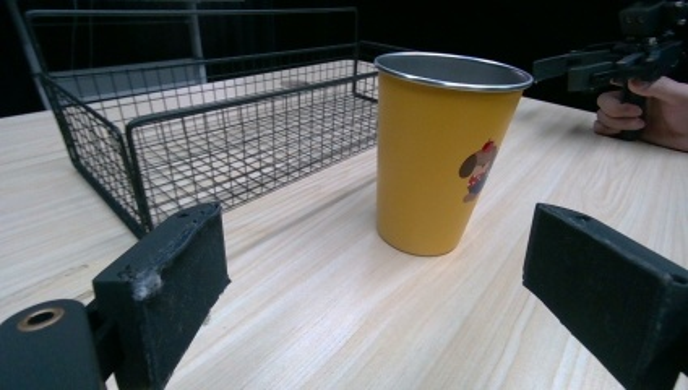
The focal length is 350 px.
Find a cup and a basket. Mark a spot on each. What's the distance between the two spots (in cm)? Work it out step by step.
Cup: at (442, 153), depth: about 18.2 cm
Basket: at (202, 129), depth: about 38.9 cm
Offset in the image plane: about 21.4 cm
Depth offset = 38.9 - 18.2 = 20.7 cm
Distance = sqrt(offset in the image plane^2 + depth offset^2) = sqrt(21.4^2 + 20.7^2) = 29.8 cm
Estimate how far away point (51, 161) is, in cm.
30.8
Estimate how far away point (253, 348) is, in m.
0.166
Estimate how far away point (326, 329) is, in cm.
17.7
